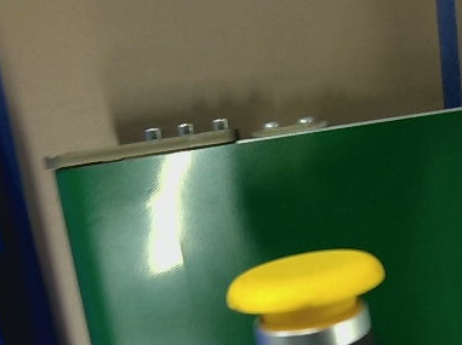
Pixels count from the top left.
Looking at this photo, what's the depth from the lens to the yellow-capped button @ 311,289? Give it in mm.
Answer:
The yellow-capped button @ 311,289 appears at a camera distance of 151 millimetres.
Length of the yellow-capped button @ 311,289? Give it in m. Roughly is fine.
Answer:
Measured end to end, the yellow-capped button @ 311,289 is approximately 0.05 metres.
